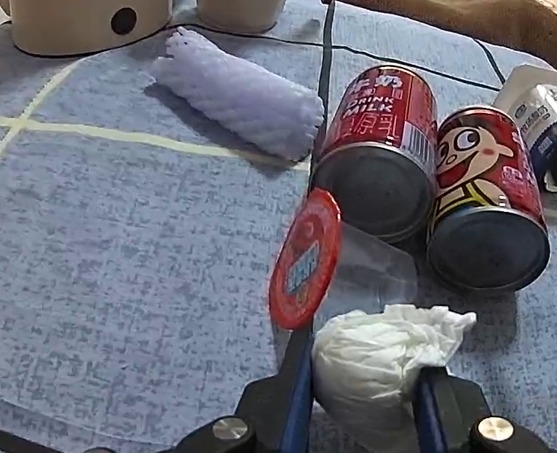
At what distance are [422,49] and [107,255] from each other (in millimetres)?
320

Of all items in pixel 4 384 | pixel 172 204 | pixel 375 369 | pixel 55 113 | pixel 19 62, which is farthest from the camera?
pixel 19 62

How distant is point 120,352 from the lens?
0.464 ft

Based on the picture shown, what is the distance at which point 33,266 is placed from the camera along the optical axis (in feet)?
0.520

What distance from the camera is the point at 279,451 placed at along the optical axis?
74 mm

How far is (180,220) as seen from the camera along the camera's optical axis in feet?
0.615

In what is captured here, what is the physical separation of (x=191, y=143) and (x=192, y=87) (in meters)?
0.036

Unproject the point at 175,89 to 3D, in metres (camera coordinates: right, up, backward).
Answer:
(-0.060, 0.076, -0.243)

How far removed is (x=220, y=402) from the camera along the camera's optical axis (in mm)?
135

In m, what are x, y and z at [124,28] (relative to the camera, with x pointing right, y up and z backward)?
(-0.117, 0.142, -0.292)

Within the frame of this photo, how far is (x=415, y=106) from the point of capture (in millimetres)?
188

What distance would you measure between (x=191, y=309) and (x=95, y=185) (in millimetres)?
79

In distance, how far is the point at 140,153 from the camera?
0.212 metres

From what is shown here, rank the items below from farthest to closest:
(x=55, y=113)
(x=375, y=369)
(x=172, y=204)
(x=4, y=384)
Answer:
(x=55, y=113)
(x=172, y=204)
(x=4, y=384)
(x=375, y=369)

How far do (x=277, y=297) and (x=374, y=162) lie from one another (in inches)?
2.42

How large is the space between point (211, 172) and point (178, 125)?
0.138 feet

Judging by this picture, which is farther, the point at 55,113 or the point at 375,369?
the point at 55,113

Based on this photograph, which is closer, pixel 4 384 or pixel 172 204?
pixel 4 384

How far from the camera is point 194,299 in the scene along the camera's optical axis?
16.1 cm

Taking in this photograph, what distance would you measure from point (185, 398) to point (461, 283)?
119mm

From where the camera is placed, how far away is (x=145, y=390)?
0.134 m

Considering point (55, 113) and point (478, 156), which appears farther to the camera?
point (55, 113)

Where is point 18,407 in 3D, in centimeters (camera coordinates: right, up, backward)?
(-8.7, -5.7, -12.0)
